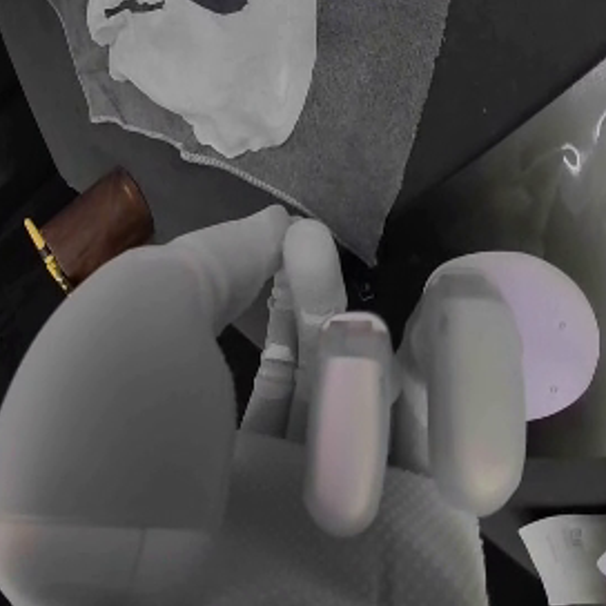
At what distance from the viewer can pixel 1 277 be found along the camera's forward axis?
28.77 inches

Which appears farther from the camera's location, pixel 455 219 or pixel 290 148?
pixel 290 148

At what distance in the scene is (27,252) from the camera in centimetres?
79.2

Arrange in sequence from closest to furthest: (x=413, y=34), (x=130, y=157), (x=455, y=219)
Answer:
(x=413, y=34)
(x=455, y=219)
(x=130, y=157)

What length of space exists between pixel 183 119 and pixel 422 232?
0.15 metres

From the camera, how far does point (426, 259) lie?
0.13m

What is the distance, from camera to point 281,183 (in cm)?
16.5

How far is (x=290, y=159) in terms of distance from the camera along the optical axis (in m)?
0.15

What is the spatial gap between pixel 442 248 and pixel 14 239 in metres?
1.32

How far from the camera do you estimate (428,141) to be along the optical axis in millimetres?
104

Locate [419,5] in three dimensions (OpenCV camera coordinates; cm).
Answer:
(4.3, -7.5, 7.9)

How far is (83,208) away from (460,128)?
324mm

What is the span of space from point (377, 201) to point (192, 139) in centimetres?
12.3

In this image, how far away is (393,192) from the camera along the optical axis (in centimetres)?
12.4

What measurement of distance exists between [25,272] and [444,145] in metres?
1.24

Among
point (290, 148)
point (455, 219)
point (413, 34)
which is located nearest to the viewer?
point (413, 34)

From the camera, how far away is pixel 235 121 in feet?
0.51

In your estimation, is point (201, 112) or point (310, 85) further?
point (201, 112)

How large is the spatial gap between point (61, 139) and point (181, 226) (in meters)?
0.29

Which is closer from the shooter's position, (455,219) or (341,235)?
(455,219)

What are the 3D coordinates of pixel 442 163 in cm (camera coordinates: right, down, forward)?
(5.4, -4.0, 10.5)

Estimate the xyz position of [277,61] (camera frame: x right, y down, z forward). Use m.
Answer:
(-0.007, -0.089, 0.123)

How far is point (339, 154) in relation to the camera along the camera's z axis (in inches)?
5.14
